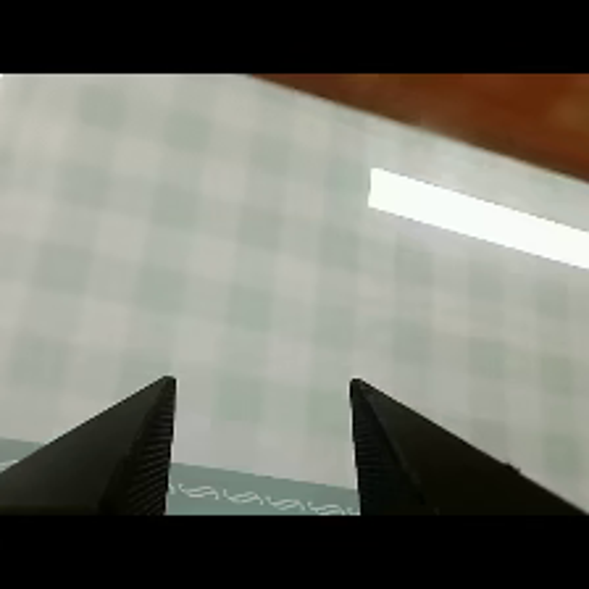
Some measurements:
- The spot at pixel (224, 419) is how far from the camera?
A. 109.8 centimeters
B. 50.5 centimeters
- B
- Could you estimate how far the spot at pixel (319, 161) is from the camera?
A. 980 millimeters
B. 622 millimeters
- B
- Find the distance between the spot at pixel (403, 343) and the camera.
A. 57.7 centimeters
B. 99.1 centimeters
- A
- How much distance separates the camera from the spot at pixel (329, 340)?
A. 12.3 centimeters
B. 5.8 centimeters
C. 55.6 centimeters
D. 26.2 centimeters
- C
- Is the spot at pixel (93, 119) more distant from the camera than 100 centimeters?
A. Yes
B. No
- B
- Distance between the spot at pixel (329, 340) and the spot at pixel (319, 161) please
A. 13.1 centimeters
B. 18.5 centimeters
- B
